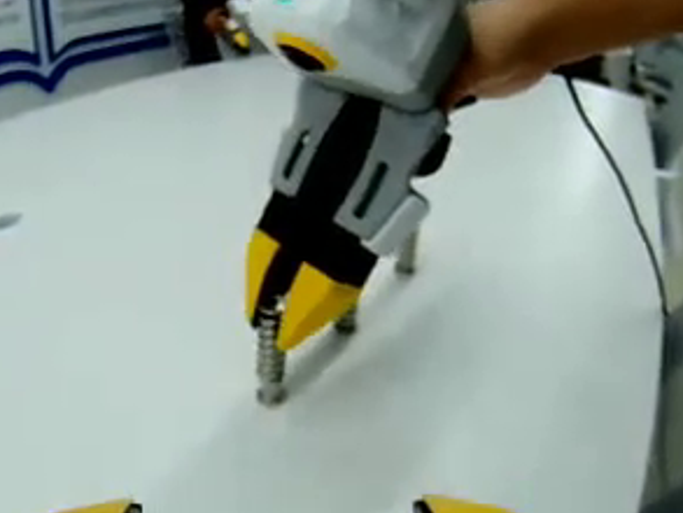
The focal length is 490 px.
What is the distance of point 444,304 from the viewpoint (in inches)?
14.13

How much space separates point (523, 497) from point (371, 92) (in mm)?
208

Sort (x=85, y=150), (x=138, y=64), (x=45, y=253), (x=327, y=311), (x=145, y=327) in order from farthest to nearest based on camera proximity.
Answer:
(x=138, y=64) > (x=85, y=150) > (x=45, y=253) > (x=145, y=327) > (x=327, y=311)

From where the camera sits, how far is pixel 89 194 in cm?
50.7

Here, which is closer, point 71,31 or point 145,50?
point 71,31

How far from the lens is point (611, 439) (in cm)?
24.9

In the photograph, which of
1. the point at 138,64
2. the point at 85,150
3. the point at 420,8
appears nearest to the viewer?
the point at 420,8

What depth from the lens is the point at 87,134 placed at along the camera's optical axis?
72.8 cm

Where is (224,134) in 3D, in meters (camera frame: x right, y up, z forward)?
(-0.171, 0.185, 0.709)

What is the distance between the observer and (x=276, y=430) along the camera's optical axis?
0.252 m

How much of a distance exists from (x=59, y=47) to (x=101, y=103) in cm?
138.8

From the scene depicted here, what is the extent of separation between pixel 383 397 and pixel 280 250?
0.350ft

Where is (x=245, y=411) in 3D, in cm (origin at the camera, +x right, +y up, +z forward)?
(-5.2, -8.6, 26.2)

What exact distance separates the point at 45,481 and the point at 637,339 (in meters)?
0.405

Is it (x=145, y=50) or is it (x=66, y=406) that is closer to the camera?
(x=66, y=406)

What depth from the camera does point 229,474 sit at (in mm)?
224

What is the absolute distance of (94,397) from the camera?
0.842 feet

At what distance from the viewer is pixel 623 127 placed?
95.1 centimetres

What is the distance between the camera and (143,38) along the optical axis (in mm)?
2253

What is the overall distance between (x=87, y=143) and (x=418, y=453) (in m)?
0.677

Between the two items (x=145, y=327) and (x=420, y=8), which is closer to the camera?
(x=420, y=8)

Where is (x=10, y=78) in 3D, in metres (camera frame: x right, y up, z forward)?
(-1.425, 0.816, 1.719)

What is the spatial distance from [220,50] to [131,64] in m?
1.125
